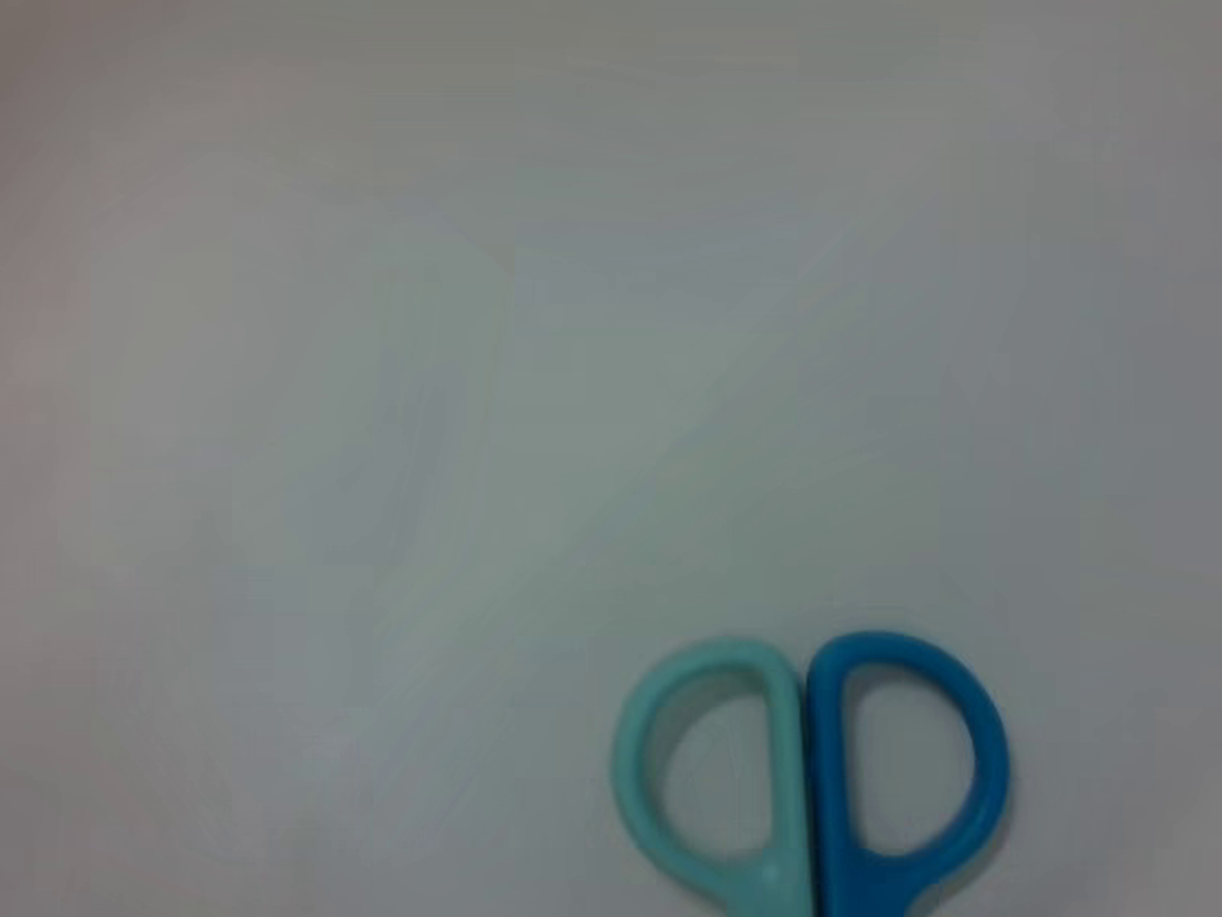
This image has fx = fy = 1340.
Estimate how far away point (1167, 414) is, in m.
0.192
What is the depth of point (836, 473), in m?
0.196
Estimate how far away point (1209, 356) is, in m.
0.192
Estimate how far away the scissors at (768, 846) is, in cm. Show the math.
Physical span ≈ 4.7 cm
Opposite edges: (637, 846), (984, 846)
Span in the image = 984 − 637 = 347 px
Depth = focal length × physical span / span in the image = 1340 × 4.7 / 347 = 18.1 cm
